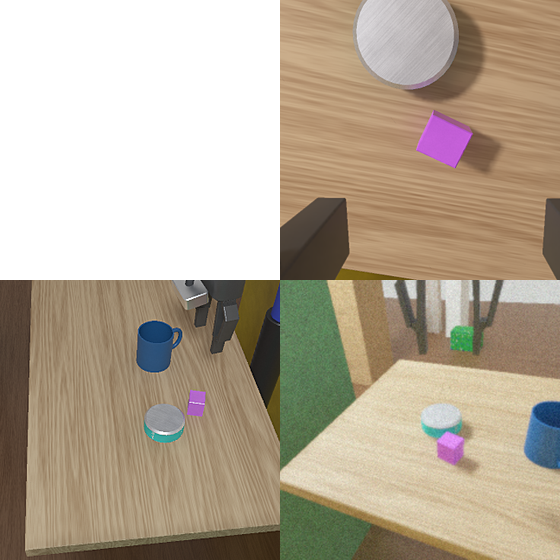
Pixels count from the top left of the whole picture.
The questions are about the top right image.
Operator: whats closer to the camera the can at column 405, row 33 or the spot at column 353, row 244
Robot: The can at column 405, row 33 is the nearer one.
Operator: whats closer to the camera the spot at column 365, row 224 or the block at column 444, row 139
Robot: The block at column 444, row 139 is the nearer one.
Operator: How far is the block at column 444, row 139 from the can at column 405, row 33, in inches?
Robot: It's about 3.5 inches.
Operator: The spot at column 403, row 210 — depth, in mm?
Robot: 330 millimetres.
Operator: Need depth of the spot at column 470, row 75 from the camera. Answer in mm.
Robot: It's about 300 millimetres away.
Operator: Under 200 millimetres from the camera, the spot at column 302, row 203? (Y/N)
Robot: N
